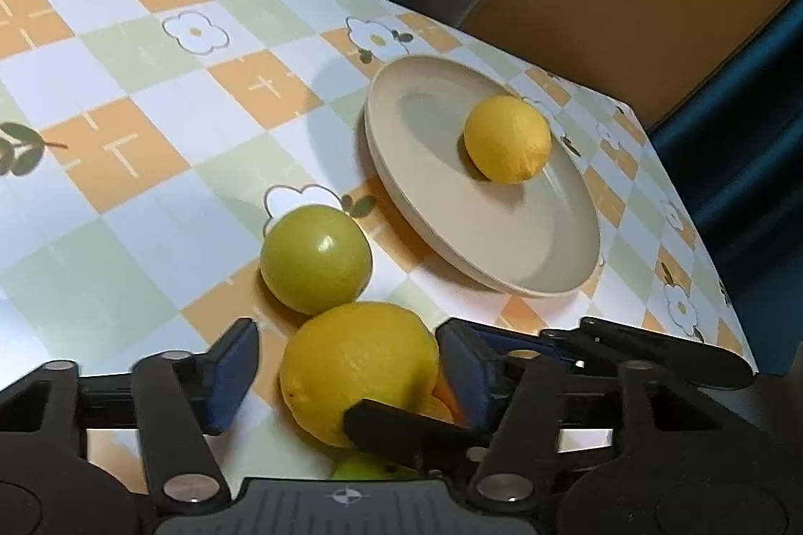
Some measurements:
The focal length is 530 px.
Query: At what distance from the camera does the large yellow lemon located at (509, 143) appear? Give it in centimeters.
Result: Around 32.6 centimeters.
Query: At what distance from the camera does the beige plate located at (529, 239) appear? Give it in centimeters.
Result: Around 34.9 centimeters.
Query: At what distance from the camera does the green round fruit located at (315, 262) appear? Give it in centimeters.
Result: Around 21.0 centimeters.
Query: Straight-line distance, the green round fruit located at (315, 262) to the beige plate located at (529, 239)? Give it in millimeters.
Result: Around 195 millimeters, point to point.
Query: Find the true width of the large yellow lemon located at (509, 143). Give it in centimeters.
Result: Approximately 6.0 centimeters.
